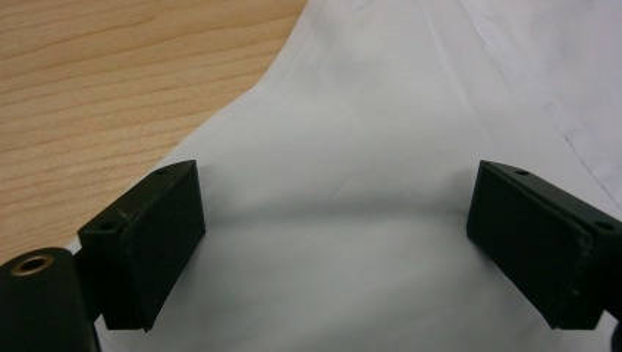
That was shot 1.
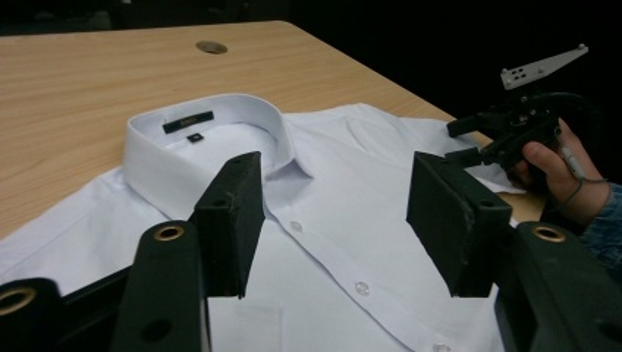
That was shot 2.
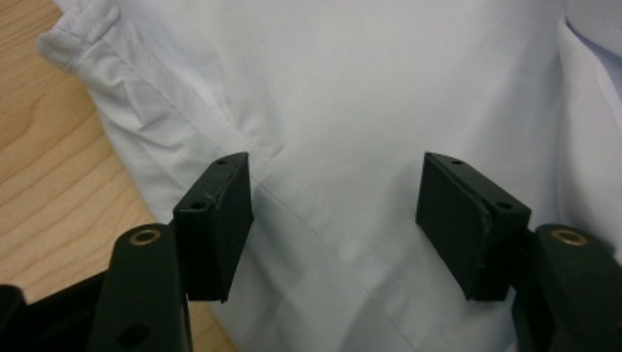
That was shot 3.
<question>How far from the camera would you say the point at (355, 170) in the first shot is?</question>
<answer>Around 10.8 cm</answer>
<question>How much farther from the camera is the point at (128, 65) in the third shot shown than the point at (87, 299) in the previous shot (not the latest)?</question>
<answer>6.2 cm</answer>
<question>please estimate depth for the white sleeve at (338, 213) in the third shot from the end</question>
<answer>Around 10.1 cm</answer>
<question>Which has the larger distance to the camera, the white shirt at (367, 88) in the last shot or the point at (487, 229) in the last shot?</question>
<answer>The white shirt at (367, 88) in the last shot</answer>
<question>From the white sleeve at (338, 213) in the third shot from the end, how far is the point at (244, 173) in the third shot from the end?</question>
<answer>Around 3.4 cm</answer>
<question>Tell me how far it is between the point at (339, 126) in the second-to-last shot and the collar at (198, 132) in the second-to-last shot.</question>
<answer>Around 17.5 cm</answer>
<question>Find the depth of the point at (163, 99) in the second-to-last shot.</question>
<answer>Around 37.4 cm</answer>
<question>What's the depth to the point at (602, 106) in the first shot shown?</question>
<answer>Around 11.9 cm</answer>
